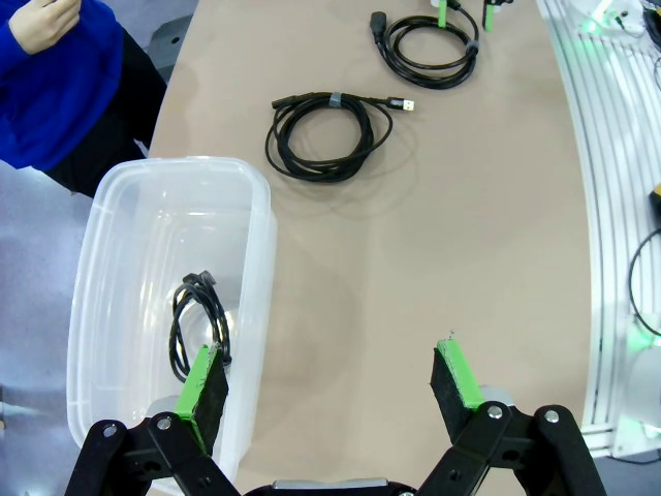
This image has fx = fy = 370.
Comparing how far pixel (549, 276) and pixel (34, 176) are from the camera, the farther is pixel (34, 176).
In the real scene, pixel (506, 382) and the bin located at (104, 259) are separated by 47 centimetres, point to point.
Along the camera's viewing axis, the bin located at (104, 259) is 38 centimetres out.
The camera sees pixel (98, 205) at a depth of 36 centimetres.
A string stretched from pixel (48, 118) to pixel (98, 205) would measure 30 centimetres.
